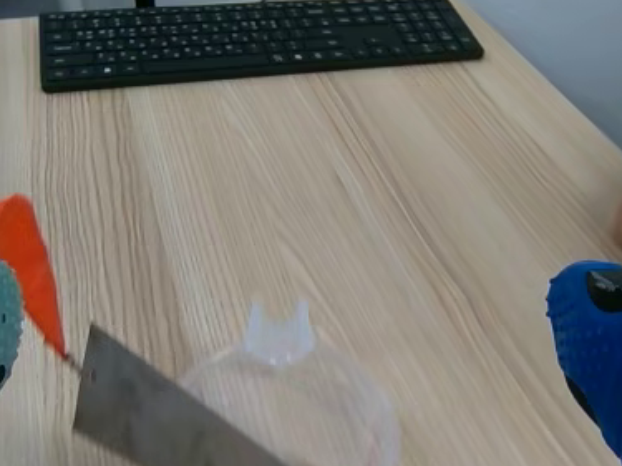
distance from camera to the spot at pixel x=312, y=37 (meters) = 0.640
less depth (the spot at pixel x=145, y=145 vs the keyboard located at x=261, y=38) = spot at pixel x=145, y=145
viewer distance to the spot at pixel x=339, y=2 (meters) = 0.692
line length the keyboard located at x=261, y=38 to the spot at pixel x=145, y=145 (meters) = 0.180
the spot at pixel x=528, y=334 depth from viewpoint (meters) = 0.406
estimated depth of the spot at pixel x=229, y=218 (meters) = 0.468
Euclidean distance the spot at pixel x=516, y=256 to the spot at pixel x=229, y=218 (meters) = 0.207
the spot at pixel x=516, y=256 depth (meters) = 0.458
